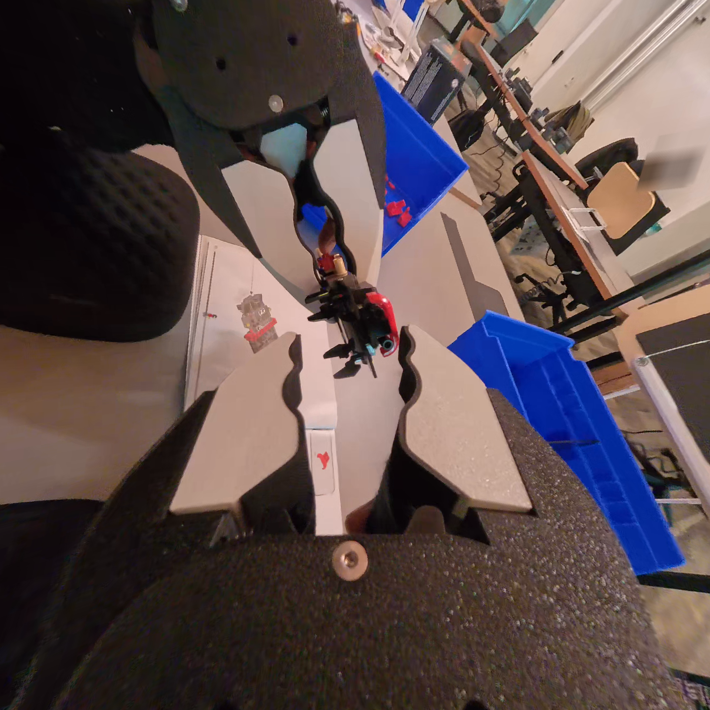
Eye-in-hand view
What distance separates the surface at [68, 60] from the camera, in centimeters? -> about 15.0 cm
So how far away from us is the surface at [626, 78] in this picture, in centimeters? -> about 395.1 cm
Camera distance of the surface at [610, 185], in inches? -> about 61.9 in
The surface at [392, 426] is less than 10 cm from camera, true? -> no
